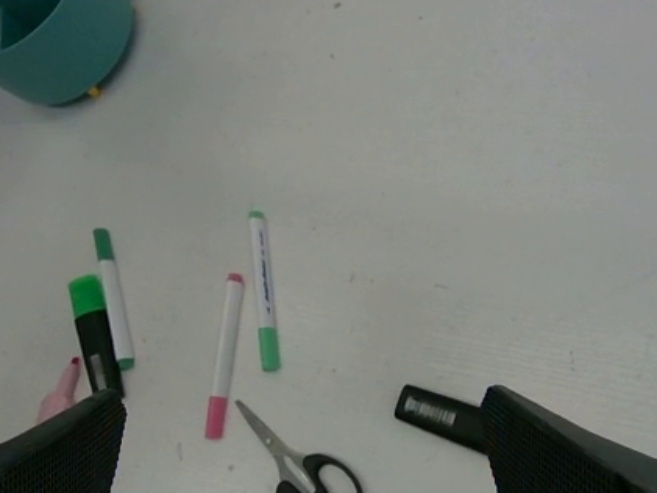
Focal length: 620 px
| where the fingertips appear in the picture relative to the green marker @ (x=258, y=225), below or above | Below |
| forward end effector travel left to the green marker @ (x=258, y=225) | 26.7cm |
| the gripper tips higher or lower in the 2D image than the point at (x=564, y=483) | Higher |
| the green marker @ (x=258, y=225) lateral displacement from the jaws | Left by 3.6cm |
